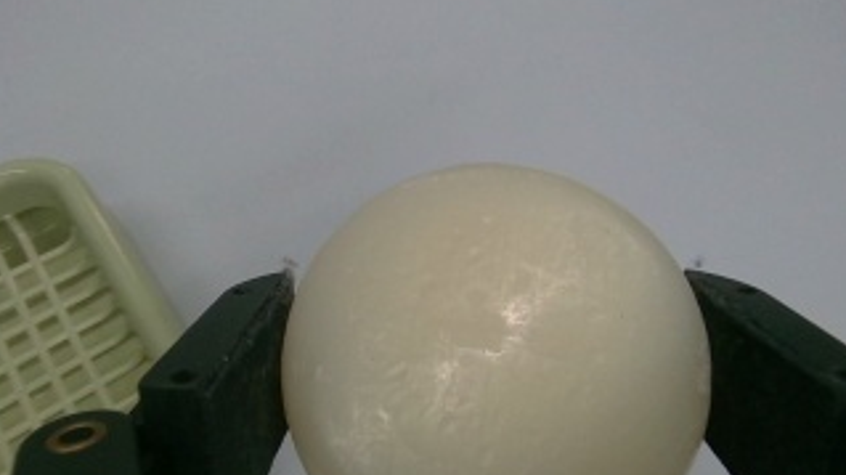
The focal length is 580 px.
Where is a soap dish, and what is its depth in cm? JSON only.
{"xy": [22, 322], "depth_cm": 16.8}
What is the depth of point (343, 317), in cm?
7.9
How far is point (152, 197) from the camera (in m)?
0.211
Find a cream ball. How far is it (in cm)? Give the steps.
Location: (494, 348)
Endpoints: (285, 376), (709, 376)
Size in pixels = 709 - 285 = 424 px
Actual size ≈ 5.8 cm
Distance = focal length · actual size / size in pixels = 580 · 5.8 / 424 = 7.9 cm
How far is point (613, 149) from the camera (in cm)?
23.3
